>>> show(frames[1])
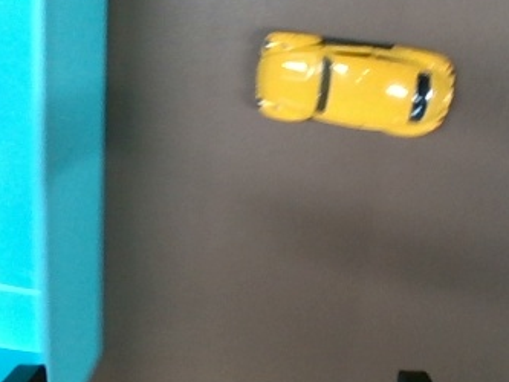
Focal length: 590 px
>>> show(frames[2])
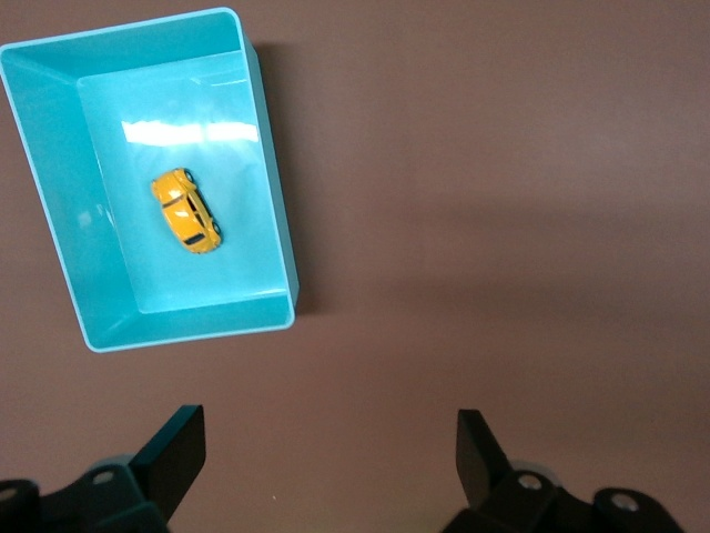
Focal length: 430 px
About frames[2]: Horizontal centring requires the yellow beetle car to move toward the right.
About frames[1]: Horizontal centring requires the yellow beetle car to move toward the left.
